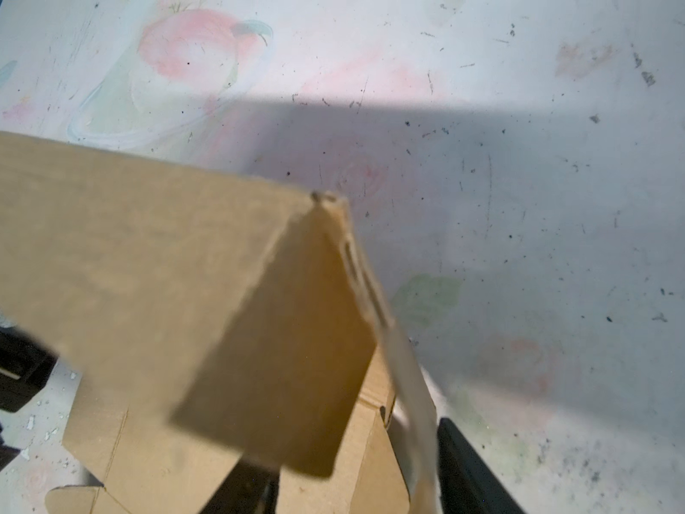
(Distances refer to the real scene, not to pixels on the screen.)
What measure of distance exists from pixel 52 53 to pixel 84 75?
3.64 inches

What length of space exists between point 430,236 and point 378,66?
0.13 meters

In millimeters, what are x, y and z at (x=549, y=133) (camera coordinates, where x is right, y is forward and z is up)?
(126, 172, 70)

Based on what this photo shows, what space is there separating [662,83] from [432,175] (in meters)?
0.13

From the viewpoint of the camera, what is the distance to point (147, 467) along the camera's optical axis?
218mm

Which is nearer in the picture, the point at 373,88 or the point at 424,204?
the point at 424,204

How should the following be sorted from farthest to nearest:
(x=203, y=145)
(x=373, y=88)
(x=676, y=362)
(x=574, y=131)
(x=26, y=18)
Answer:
(x=26, y=18), (x=203, y=145), (x=373, y=88), (x=574, y=131), (x=676, y=362)

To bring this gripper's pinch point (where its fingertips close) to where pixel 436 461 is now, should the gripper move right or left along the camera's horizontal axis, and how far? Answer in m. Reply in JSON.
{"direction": "right", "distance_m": 0.026}

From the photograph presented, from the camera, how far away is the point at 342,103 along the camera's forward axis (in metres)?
0.23

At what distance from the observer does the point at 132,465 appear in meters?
0.22

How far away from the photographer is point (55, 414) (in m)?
0.27

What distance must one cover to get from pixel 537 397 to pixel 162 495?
10.25 inches

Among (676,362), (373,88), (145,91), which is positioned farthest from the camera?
(145,91)

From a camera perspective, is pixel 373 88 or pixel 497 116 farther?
pixel 373 88

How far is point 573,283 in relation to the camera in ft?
0.50

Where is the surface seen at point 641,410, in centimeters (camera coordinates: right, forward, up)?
(14.6, 13.1, -6.9)

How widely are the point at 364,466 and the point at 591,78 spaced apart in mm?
253

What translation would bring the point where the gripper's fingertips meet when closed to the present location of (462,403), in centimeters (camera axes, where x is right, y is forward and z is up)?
(6.5, 6.5, -2.3)

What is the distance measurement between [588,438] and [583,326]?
0.171 feet

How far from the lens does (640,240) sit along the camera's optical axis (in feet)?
0.48

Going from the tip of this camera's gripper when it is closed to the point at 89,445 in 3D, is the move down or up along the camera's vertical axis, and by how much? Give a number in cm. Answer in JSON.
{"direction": "down", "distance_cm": 9.2}

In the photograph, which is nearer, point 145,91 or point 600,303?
point 600,303

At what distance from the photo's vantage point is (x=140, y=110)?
316 mm

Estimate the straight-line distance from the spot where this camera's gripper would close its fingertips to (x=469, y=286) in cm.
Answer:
11.3

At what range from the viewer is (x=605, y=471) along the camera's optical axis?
131 millimetres

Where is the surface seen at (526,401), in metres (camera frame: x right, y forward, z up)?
(0.099, 0.148, -0.072)

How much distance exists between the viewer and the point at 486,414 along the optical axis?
152mm
